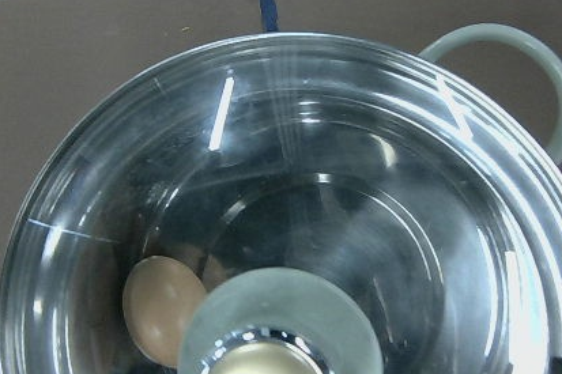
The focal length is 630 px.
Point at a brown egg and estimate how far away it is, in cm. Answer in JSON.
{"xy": [163, 293], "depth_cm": 31.9}
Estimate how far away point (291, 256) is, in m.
0.341
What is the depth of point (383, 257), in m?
0.334
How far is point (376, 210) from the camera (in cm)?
33.5
